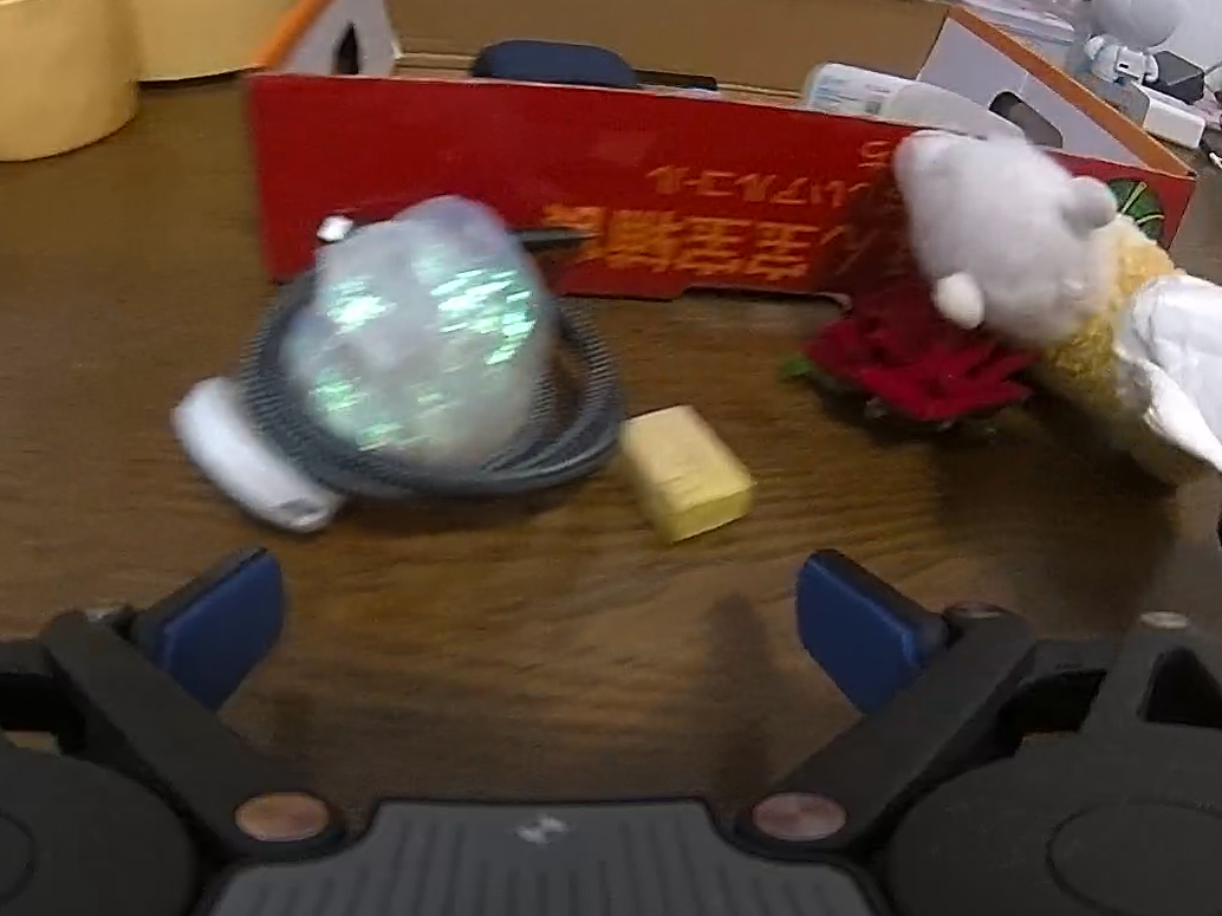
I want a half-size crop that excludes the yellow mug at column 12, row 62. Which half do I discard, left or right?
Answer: left
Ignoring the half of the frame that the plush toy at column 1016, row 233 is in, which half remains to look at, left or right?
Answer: left
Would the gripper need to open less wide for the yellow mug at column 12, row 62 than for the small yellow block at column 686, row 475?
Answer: no
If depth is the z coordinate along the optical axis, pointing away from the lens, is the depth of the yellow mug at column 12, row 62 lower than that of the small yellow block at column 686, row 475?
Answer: no
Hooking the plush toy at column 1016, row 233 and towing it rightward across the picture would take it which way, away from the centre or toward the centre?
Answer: away from the centre
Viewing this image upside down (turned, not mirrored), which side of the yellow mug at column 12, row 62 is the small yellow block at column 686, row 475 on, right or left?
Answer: left
